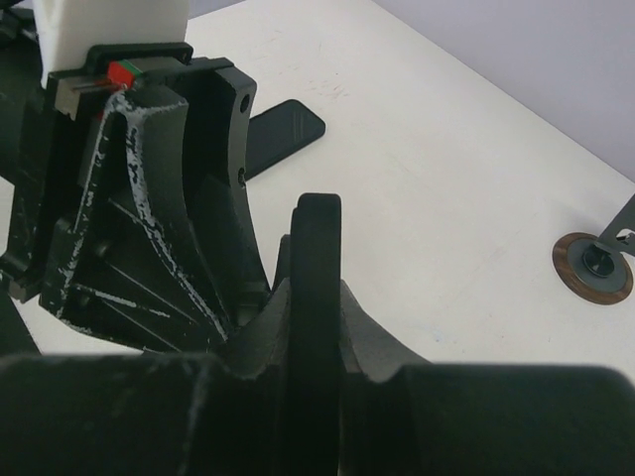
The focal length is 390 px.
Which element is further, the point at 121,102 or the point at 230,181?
the point at 230,181

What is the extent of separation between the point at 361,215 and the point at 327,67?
0.279 metres

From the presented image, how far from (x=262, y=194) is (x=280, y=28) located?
349 millimetres

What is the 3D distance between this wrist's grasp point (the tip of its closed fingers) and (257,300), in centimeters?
3.7

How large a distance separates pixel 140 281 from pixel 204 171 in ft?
0.172

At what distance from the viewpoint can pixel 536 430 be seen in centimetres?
3.0

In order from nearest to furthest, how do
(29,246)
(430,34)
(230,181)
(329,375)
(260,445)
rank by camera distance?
(260,445) < (329,375) < (29,246) < (230,181) < (430,34)

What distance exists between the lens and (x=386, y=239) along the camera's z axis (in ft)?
1.476

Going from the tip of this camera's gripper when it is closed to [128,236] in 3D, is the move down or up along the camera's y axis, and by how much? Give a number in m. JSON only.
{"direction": "up", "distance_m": 0.020}

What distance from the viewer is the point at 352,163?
19.84 inches

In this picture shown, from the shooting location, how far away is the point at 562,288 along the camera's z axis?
44.2cm

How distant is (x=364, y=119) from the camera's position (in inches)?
21.60

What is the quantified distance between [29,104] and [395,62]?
608mm

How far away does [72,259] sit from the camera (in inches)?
5.27

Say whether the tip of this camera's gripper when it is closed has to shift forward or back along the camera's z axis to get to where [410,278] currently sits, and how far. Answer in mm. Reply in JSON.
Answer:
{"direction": "forward", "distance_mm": 278}

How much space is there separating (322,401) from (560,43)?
0.631 meters

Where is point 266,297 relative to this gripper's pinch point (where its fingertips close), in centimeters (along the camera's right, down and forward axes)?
(-2.3, 0.7, 2.9)

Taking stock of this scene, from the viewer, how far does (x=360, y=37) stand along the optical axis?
2.140 ft

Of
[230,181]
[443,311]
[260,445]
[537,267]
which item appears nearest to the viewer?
[260,445]

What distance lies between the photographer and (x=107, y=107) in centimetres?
10.7

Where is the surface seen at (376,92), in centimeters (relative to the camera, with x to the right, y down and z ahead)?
(8.7, -22.7, 58.2)

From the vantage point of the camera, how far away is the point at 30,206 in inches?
5.01

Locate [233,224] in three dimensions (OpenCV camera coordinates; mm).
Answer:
(-38, -8, 173)

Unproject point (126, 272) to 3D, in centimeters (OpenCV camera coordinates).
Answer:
(-7.3, 1.1, 14.7)

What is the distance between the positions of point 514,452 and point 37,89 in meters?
0.144

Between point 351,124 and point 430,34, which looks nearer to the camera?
point 351,124
